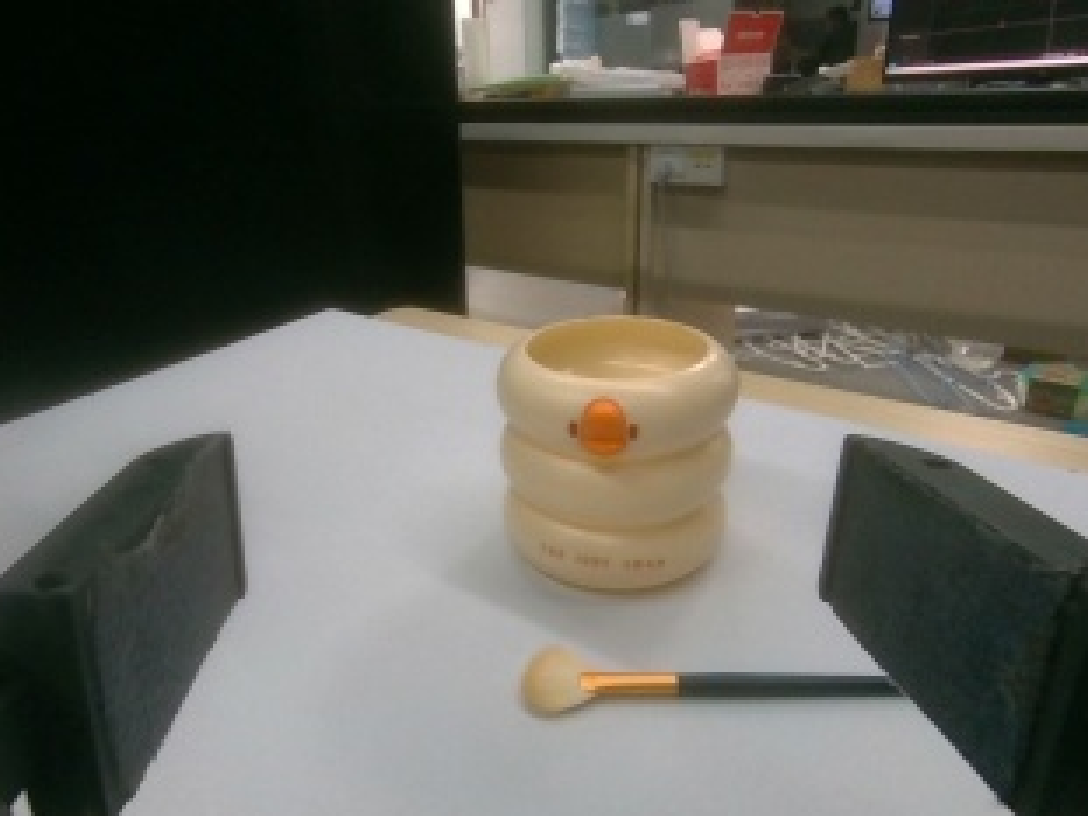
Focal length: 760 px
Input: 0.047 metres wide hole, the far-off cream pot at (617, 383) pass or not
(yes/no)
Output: No.
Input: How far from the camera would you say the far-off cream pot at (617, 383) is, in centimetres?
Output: 29.1 centimetres.
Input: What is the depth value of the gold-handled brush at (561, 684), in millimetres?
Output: 275 millimetres.
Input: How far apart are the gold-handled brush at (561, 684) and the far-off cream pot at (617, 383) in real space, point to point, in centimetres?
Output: 11.3 centimetres.
